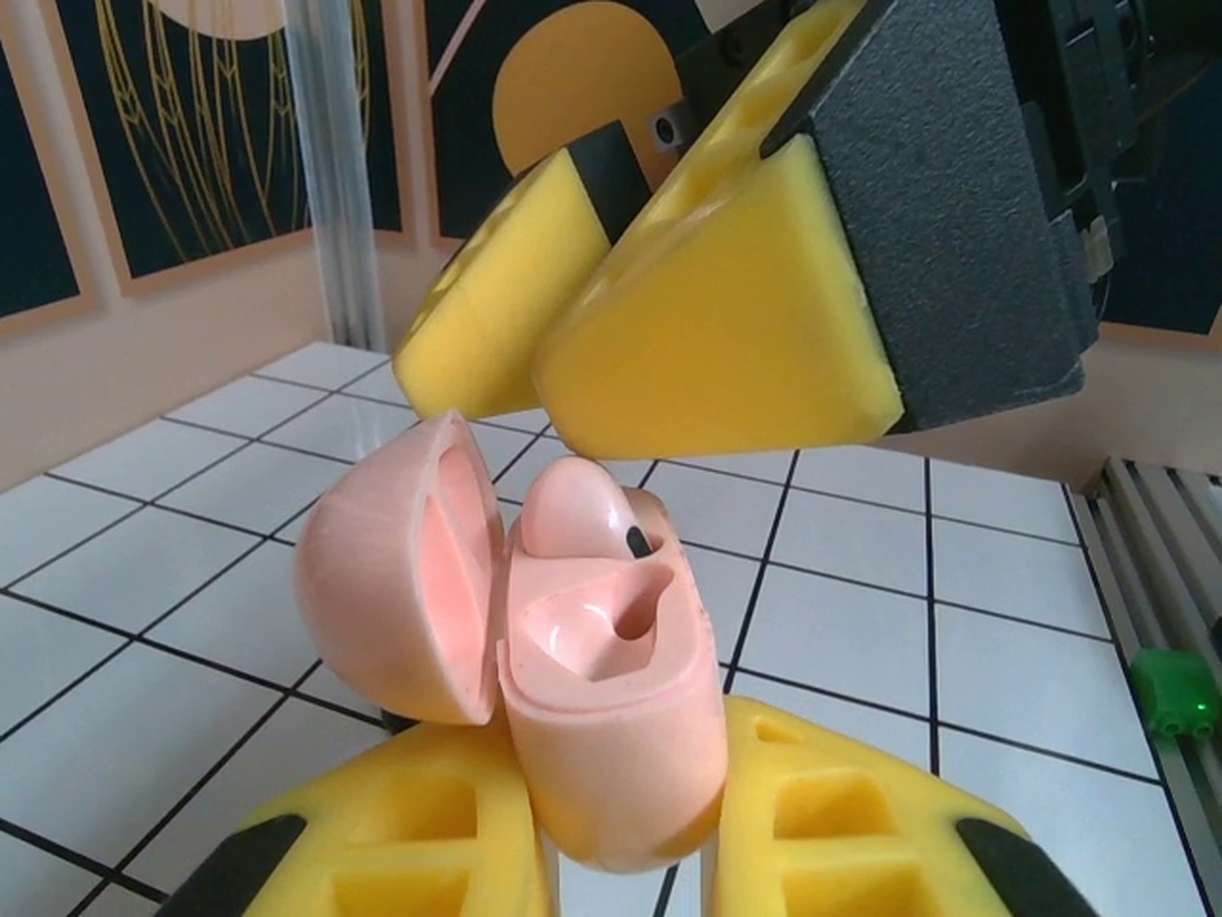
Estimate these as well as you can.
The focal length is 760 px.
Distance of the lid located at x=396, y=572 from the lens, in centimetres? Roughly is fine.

The depth is 6 cm.

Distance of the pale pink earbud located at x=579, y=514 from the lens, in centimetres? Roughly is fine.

The depth is 8 cm.

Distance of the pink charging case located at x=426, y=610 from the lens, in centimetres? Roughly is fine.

The depth is 6 cm.

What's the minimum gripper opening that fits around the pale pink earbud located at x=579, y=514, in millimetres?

Just about 12 mm.

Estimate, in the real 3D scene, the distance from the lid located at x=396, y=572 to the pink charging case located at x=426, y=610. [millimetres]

My estimate is 4 mm.

